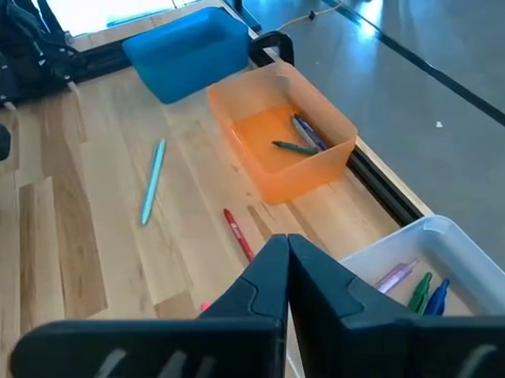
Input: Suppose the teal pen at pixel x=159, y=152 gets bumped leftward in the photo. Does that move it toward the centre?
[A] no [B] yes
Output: A
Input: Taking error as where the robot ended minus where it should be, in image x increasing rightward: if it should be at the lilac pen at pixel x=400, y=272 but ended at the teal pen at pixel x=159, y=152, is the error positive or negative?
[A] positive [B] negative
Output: B
